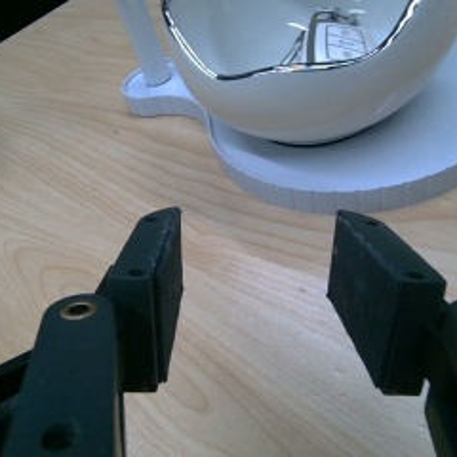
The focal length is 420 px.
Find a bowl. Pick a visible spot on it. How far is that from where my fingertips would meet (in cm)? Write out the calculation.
Where the fingertips would meet: at (256, 252), depth ≈ 11.2 cm
Bowl: at (301, 69), depth ≈ 15.6 cm
Ahead = object depth - fingertip depth = 15.6 - 11.2 = 4.4 cm
Right of the fingertips ≈ 2.1 cm
Down from the fingertips ≈ -6.6 cm
Total distance = √(ahead² + right² + down²) = √(4.4² + 2.1² + (-6.6)²) = 8.2 cm
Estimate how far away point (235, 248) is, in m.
0.200
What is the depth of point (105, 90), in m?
0.352
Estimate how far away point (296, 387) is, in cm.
15.0
